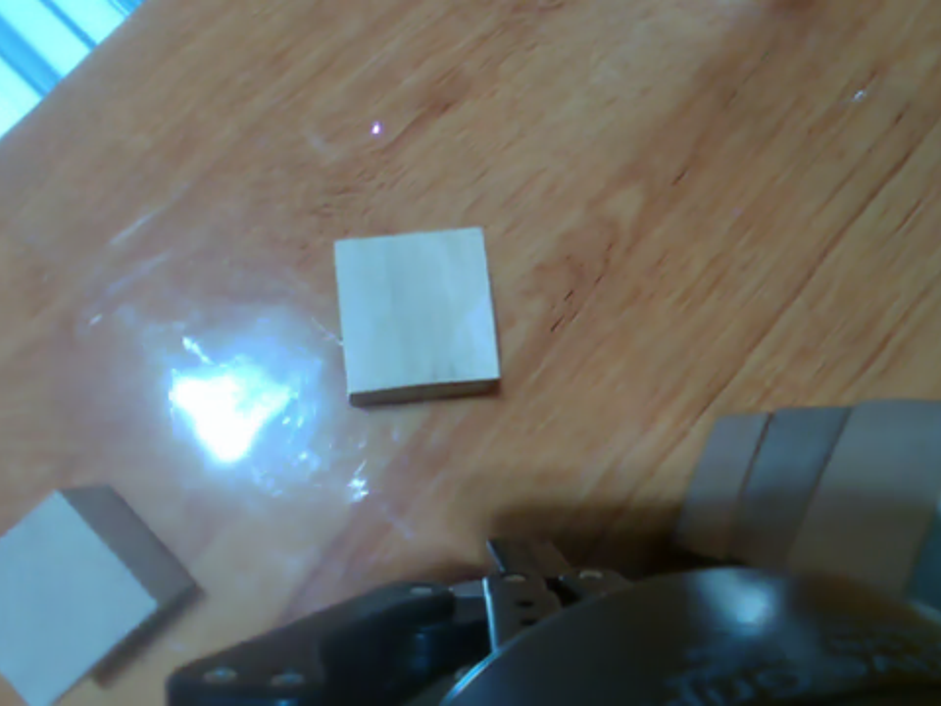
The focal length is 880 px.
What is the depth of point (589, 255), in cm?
33.5
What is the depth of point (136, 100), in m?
0.34
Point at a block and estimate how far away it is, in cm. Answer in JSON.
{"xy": [414, 285], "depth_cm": 28.4}
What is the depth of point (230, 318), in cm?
33.1
